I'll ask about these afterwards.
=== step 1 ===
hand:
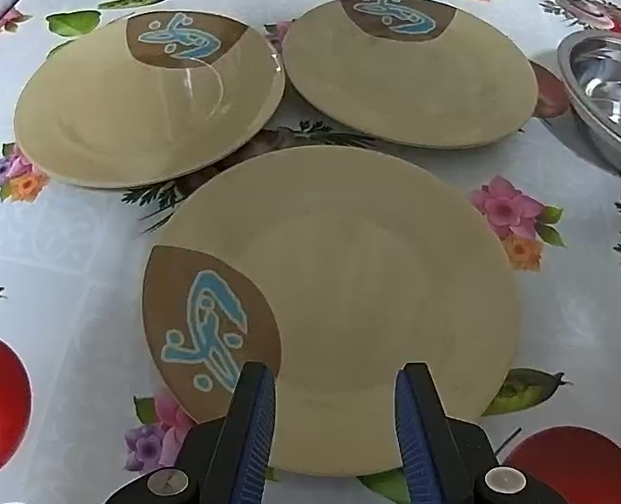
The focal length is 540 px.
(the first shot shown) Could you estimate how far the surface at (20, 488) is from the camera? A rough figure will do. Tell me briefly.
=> Estimated at 7 inches.
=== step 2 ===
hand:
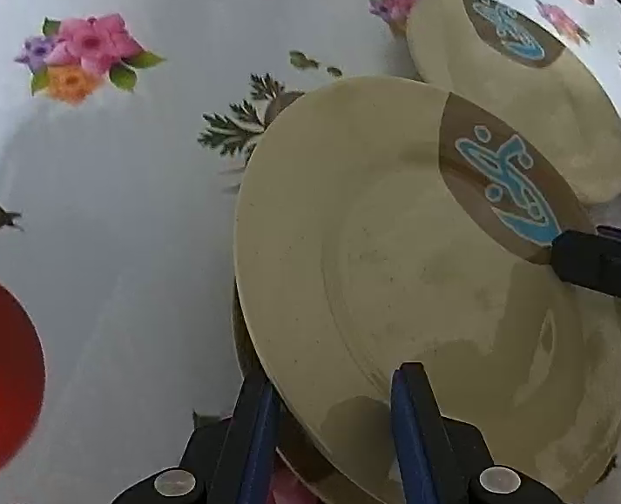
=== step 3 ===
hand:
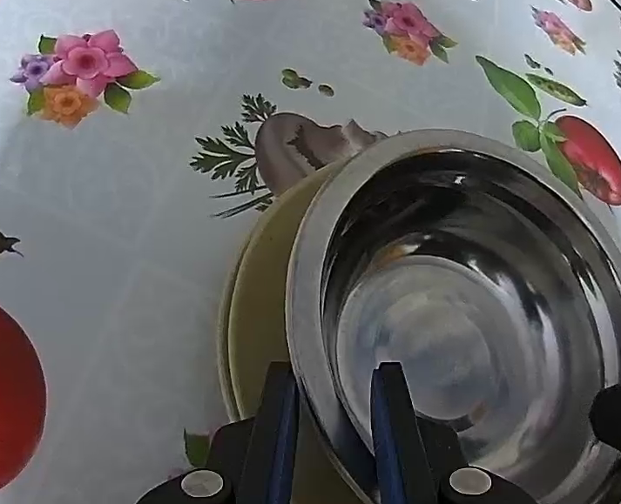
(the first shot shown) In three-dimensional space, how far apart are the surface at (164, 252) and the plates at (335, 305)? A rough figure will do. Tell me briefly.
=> approx 3 inches
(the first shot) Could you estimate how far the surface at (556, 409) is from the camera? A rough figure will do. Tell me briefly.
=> It's 8 inches away.
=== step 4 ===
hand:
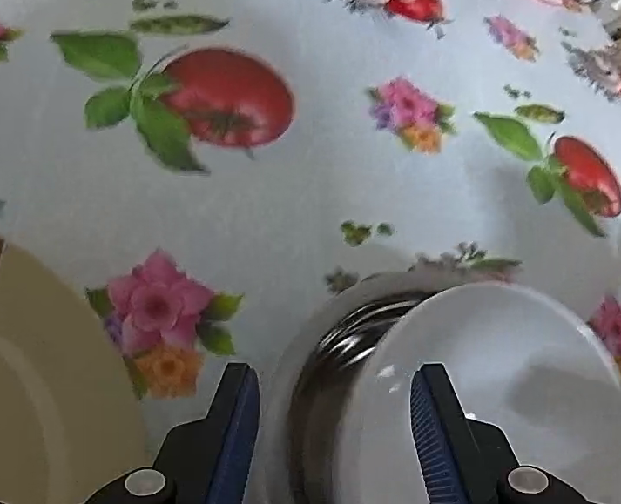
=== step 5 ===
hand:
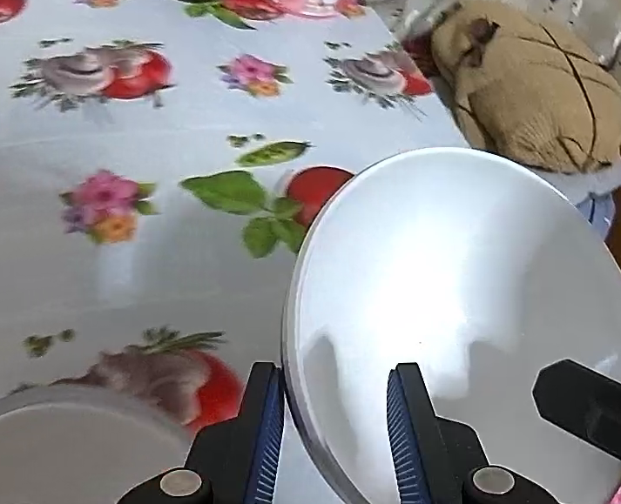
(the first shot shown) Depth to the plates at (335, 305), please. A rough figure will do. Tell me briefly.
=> Looks like 8 inches.
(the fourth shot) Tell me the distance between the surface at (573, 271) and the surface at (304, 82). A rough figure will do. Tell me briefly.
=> Around 7 inches.
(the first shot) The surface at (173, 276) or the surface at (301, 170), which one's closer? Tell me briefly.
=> The surface at (173, 276) is the nearer one.
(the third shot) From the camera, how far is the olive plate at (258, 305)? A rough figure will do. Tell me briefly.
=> The camera is 6 inches from the olive plate at (258, 305).
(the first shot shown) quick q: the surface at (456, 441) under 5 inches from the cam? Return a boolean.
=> true
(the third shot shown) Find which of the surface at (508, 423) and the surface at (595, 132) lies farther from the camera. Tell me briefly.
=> The surface at (595, 132) is the farther one.
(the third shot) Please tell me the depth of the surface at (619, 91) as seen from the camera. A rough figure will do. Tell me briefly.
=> Somewhere near 15 inches.
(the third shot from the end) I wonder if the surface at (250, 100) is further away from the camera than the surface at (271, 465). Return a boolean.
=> true
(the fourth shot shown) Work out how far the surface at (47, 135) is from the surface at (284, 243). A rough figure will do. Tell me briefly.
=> Around 5 inches.
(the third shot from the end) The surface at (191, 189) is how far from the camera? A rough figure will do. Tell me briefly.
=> That's 8 inches.
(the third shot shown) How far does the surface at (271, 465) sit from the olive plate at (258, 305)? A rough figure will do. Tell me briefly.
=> ~3 inches
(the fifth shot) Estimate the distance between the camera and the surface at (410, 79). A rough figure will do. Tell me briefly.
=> Depth: 18 inches.
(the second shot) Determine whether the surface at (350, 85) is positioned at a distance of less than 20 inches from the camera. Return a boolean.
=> true
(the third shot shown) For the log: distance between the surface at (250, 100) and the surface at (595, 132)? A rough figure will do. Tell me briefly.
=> Around 9 inches.
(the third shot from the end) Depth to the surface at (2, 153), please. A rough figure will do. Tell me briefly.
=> Depth: 7 inches.
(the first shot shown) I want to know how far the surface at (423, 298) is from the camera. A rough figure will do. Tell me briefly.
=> I'd say 9 inches.
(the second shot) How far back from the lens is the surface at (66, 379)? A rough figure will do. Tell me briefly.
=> That's 6 inches.
